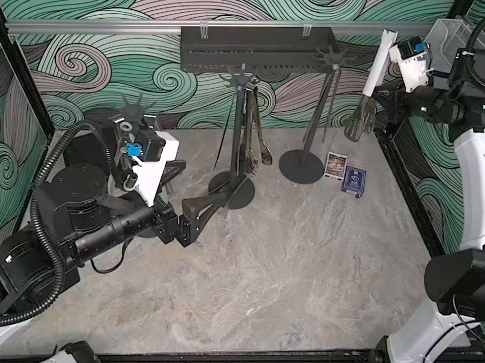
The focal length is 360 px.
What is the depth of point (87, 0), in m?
0.944
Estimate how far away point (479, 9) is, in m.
0.887
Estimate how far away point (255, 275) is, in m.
0.908
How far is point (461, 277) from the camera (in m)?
0.458
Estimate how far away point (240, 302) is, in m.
0.865
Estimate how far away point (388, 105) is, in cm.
71.4
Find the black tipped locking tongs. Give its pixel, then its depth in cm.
(251, 94), 75.3 cm
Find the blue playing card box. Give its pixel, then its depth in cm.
(354, 181), 107.7 cm
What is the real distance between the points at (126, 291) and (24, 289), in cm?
54.6
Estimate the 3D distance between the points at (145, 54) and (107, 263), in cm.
60.1
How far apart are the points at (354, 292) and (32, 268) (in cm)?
77.5
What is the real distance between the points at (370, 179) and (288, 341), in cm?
56.4
